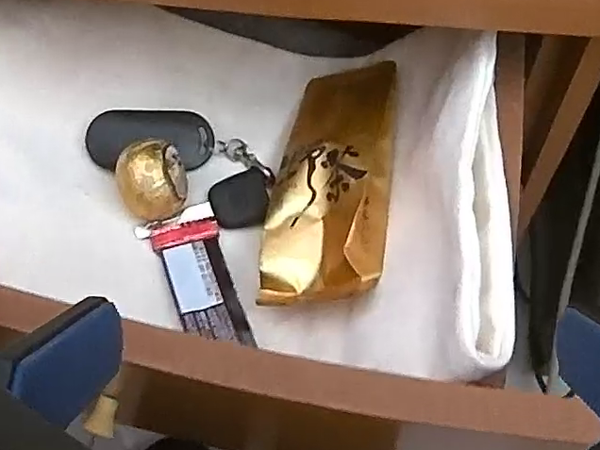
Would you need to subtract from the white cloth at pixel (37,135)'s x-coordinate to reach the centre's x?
No

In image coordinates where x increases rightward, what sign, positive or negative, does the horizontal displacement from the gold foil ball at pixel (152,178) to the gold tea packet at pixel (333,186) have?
Positive

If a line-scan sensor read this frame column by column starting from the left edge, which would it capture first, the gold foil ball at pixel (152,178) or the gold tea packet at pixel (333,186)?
The gold foil ball

